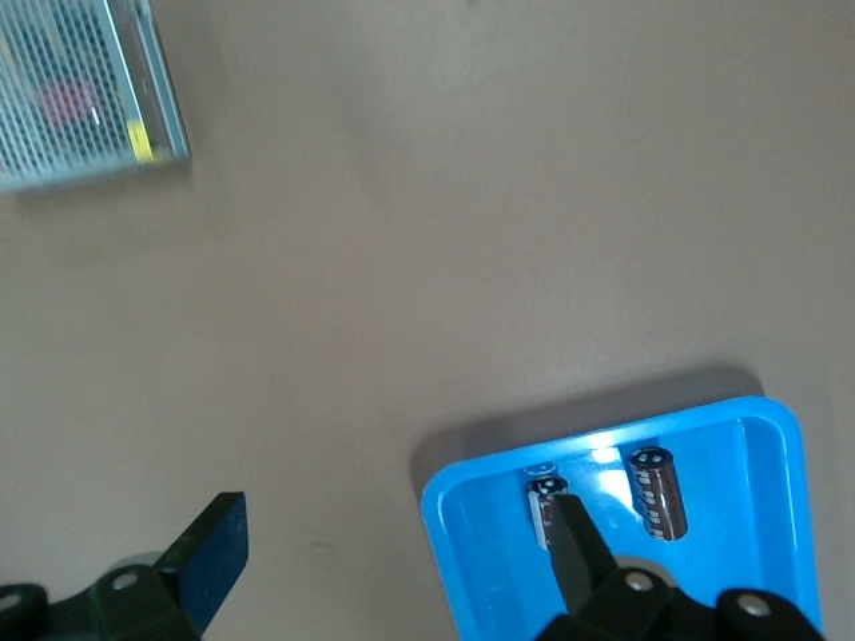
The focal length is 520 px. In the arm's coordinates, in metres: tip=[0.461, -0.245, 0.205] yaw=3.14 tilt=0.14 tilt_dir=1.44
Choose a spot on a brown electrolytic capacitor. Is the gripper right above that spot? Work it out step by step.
Brown electrolytic capacitor: at (655, 473)
Where the gripper would land: (422, 348)
Gap right in the image ≈ 0.160 m
Gap up in the image ≈ -0.086 m
Image right, in the arm's axes = (cos(yaw), sin(yaw)) = (cos(3.14), sin(3.14)) = (-1.000, 0.002)
Image up, in the arm's axes = (-sin(yaw), cos(yaw)) = (-0.002, -1.000)
Move = gap right · image right + gap up · image up = 0.160 · (-1.000, 0.002) + (-0.086) · (-0.002, -1.000) = (-0.160, 0.086) m
Goal = tip + move = (0.461, -0.245) + (-0.160, 0.086) = (0.301, -0.159) m
Length of the move = √((-0.160)² + 0.086²) = 0.182 m
Lined up (within 0.02 m)? 0.182 ≥ 0.02, so no
